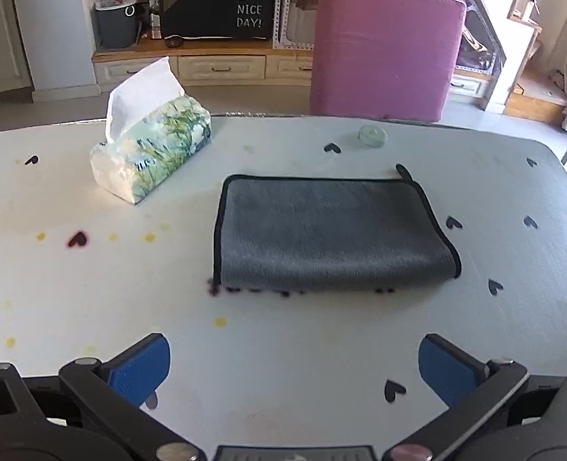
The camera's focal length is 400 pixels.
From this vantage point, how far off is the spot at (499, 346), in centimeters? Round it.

41 centimeters

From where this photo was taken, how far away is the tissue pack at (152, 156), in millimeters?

490 millimeters

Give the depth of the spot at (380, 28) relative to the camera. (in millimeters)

1650 millimeters

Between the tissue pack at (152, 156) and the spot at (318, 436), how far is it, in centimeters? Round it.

39 centimeters

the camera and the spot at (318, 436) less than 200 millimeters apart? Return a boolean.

false

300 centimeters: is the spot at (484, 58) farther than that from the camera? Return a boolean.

false

